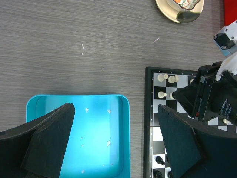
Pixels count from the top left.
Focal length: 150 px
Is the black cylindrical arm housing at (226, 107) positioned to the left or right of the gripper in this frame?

Right.

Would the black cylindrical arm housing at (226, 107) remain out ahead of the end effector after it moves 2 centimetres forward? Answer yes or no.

Yes.

